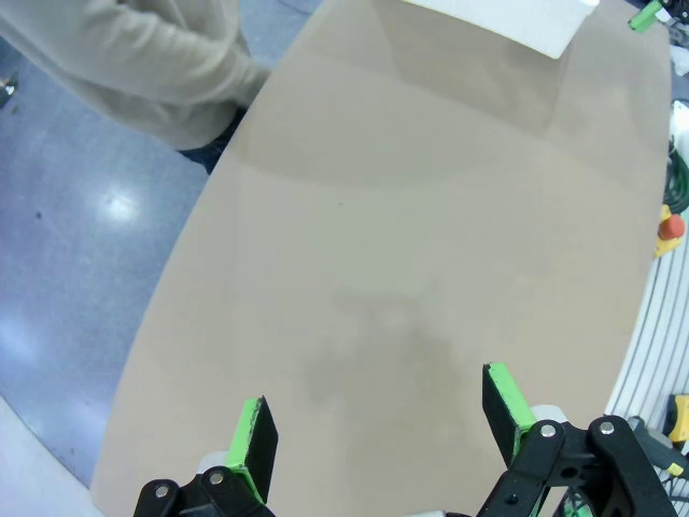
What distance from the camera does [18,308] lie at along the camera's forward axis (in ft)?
4.733

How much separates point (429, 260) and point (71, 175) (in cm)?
185.3

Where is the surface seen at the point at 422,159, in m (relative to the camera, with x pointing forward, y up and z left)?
(0.472, 0.152, -0.089)

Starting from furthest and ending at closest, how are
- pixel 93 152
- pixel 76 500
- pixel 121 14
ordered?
1. pixel 93 152
2. pixel 76 500
3. pixel 121 14

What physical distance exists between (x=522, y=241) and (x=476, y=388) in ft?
0.611

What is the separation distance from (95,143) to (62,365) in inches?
41.21

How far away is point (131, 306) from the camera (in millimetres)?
1381

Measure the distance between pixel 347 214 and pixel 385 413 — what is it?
0.241m

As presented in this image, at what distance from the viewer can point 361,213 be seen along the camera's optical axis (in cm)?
46.7

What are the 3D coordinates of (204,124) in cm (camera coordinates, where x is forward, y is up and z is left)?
(54.4, 24.1, 23.1)

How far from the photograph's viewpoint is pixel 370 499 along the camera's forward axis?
0.419m

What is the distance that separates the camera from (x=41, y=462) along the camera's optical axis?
1274 mm

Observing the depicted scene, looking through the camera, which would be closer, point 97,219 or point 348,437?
point 348,437

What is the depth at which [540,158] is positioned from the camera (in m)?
0.460

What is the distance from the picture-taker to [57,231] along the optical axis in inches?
57.69

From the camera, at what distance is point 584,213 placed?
0.445m

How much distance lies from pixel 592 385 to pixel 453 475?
0.680 feet

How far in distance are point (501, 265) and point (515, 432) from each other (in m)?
0.387

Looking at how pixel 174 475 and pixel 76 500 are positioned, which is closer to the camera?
pixel 174 475

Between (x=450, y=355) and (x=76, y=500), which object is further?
(x=76, y=500)

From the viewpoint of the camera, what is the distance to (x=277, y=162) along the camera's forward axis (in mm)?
484

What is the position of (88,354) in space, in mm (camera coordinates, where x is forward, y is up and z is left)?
(1371, -320, 1120)

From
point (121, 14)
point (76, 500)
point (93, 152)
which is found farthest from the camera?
point (93, 152)
